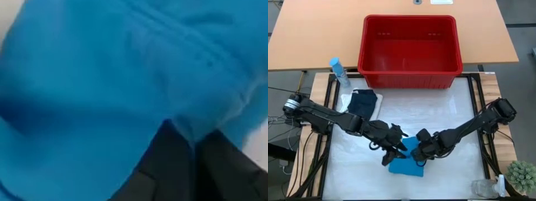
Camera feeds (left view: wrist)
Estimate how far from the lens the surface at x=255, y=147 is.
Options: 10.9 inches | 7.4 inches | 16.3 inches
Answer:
7.4 inches
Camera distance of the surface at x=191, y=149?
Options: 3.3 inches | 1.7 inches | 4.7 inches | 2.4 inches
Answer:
3.3 inches
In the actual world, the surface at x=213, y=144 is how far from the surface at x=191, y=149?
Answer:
0.2 inches
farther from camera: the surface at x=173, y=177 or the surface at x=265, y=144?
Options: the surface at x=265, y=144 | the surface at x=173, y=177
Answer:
the surface at x=265, y=144
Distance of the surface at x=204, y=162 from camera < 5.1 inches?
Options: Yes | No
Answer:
Yes
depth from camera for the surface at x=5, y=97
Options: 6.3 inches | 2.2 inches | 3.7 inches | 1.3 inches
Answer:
6.3 inches
